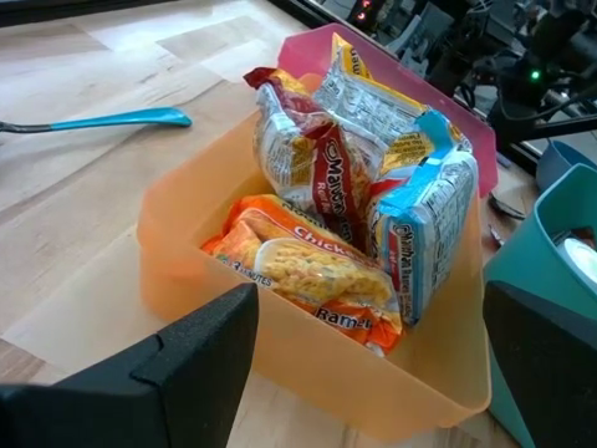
Operator: Range to the point at (275, 177) in mm? A rough figure will do.
Robot: Its depth is about 260 millimetres.
Operator: Range to the point at (378, 50) in mm? A rough figure will do.
Robot: Its depth is about 517 millimetres.
Operator: Range to the point at (248, 19) in mm? A rough figure will do.
Robot: Its depth is about 578 millimetres.
